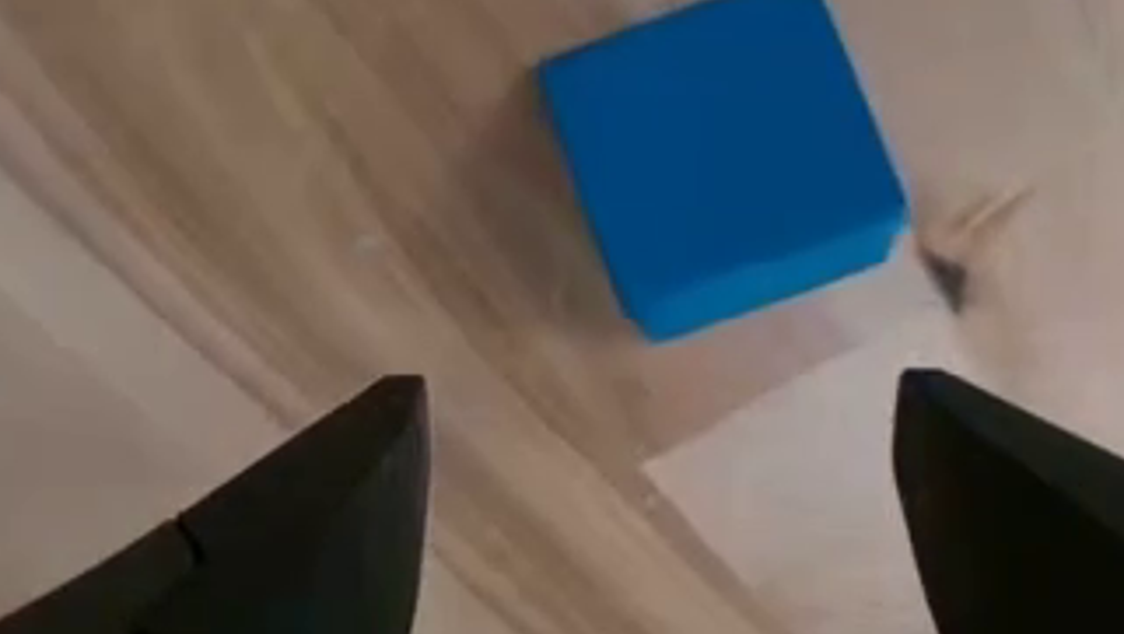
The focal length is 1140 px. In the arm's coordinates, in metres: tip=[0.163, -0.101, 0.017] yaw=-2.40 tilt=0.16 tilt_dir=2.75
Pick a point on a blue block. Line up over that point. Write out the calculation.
Blue block: at (705, 103)
Where the gripper would land: (657, 334)
Offset right in the picture ≈ 0.006 m
Offset up in the picture ≈ 0.023 m
Picture right, in the arm's axes = (cos(yaw), sin(yaw)) = (cos(-2.40), sin(-2.40)) = (-0.737, -0.675)
Picture up, in the arm's axes = (-sin(yaw), cos(yaw)) = (0.675, -0.737)
Move = offset right × picture right + offset up × picture up = 0.006 × (-0.737, -0.675) + 0.023 × (0.675, -0.737) = (0.011, -0.021) m
Goal = tip + move = (0.163, -0.101) + (0.011, -0.021) = (0.174, -0.122) m
Length of the move = √(0.011² + (-0.021)²) = 0.024 m
Lined up before the move (within 0.02 m)? 0.024 ≥ 0.02, so no
